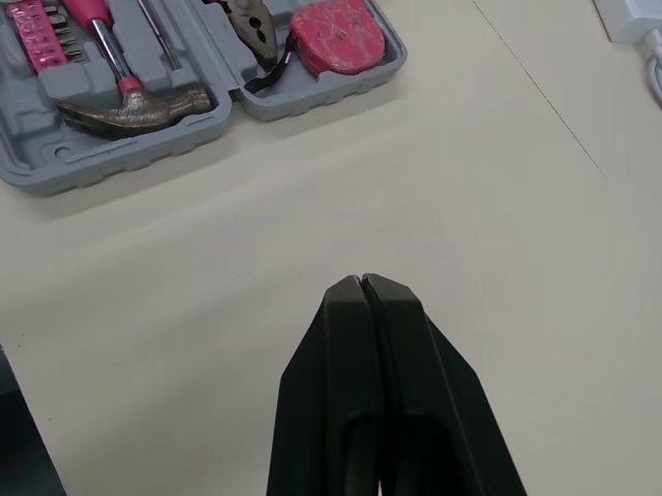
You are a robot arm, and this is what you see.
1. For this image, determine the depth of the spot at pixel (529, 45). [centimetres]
Approx. 33.9 centimetres
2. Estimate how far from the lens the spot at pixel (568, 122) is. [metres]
Approx. 0.323 metres
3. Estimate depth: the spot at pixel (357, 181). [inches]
Approx. 9.9 inches
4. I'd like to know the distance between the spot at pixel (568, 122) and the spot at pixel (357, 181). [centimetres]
Approx. 19.8 centimetres
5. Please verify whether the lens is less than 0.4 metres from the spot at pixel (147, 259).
Yes
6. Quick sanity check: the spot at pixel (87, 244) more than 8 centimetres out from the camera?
Yes
